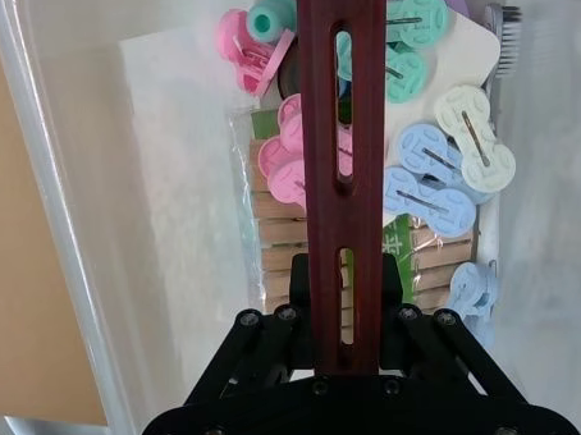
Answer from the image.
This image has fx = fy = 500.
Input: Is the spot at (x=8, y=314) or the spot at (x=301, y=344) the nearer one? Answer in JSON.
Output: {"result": "spot at (x=301, y=344)"}
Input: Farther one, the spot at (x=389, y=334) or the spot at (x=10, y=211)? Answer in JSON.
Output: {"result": "spot at (x=10, y=211)"}
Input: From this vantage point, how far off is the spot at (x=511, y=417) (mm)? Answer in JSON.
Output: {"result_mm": 111}
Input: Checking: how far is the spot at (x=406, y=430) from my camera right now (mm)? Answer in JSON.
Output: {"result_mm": 109}
